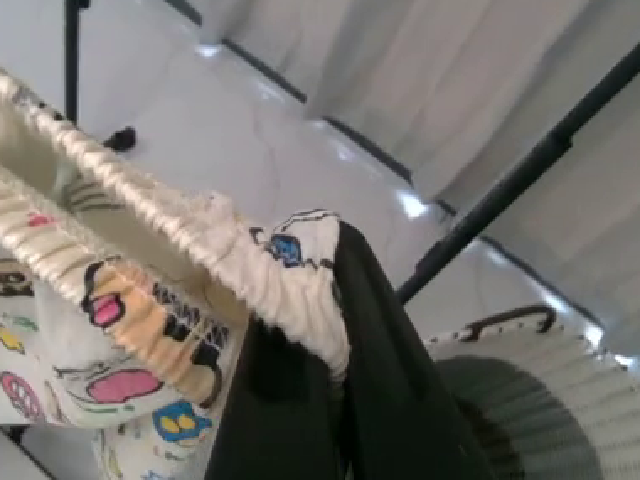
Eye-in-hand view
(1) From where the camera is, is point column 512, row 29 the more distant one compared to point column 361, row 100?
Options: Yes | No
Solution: No
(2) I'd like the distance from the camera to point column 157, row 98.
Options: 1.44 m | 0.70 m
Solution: 1.44 m
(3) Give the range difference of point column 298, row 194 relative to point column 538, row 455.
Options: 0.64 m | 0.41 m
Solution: 0.41 m
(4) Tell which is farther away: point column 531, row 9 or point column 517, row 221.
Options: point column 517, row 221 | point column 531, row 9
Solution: point column 517, row 221
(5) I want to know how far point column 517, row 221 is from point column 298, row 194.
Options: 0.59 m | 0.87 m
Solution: 0.59 m
